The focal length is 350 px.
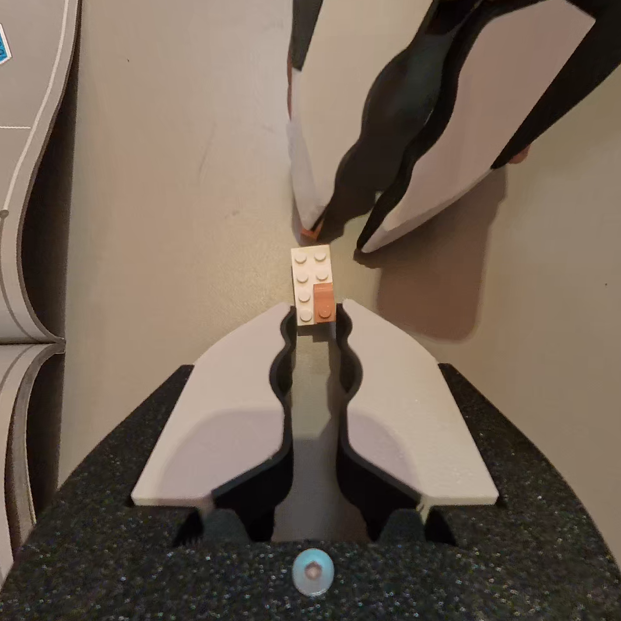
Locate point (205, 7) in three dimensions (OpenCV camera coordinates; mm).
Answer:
(-51, -144, 180)

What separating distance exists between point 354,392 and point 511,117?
9.7 centimetres

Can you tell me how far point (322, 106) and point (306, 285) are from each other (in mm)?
63

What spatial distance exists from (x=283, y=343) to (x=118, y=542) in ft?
0.195

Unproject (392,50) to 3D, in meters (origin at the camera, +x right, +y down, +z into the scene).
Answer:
(0.023, -0.072, 0.103)

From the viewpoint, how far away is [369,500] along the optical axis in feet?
0.226

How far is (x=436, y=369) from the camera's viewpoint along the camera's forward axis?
0.092 metres

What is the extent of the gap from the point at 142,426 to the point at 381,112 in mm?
172

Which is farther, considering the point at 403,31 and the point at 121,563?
the point at 403,31

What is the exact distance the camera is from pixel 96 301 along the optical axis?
0.154 meters

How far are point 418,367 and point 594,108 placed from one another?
18.9 cm

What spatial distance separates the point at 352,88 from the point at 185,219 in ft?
0.298

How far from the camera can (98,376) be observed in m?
0.148

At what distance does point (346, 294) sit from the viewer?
161 mm

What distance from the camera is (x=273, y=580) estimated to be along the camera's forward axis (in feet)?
0.153

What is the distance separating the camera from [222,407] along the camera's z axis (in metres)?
0.081

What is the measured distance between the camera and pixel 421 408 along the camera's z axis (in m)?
0.080

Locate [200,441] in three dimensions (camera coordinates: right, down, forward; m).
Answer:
(-0.023, 0.028, 0.072)

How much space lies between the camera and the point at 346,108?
0.370 ft
